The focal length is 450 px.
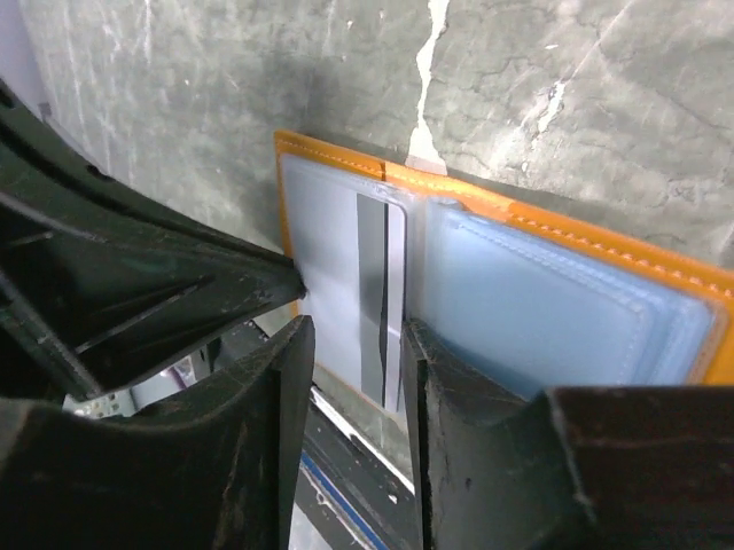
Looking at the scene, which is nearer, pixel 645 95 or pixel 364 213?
pixel 645 95

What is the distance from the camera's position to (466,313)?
0.123 metres

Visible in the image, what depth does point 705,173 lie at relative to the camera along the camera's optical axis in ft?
0.265

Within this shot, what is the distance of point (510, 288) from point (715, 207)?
43 millimetres

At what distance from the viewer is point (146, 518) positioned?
1.99 inches

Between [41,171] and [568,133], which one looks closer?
[568,133]

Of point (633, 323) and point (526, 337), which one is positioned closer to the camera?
point (633, 323)

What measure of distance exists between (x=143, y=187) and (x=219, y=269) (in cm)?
21.0

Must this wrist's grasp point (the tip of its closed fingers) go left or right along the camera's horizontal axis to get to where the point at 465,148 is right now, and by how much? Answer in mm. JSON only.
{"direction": "right", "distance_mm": 26}

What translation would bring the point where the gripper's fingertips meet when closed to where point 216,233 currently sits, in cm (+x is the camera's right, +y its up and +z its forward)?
(-5.6, 3.1, 1.8)

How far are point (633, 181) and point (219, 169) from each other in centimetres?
19.1

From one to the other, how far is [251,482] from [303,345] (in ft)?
0.185

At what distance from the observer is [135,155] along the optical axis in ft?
1.042

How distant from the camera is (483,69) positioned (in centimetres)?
10.6

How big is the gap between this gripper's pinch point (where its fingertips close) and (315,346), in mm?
57

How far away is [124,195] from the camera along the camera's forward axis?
0.153m

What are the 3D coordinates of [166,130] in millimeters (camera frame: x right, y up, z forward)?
(-121, 82, 260)

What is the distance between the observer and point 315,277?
17.6 cm

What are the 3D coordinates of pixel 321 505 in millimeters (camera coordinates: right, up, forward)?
(-31, -134, 257)

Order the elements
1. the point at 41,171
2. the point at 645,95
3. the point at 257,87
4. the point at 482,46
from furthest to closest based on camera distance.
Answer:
the point at 257,87 → the point at 41,171 → the point at 482,46 → the point at 645,95

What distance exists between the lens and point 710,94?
0.252 feet

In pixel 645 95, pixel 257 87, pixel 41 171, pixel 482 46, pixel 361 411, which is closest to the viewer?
pixel 645 95

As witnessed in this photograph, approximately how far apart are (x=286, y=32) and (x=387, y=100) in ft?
0.171

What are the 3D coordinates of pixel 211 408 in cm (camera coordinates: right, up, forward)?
(-2.8, -2.3, 7.6)

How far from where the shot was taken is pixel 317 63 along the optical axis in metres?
0.147

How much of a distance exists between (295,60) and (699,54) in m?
0.120

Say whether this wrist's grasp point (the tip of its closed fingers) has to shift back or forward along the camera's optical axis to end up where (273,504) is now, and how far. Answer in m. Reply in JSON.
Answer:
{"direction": "back", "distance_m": 0.055}
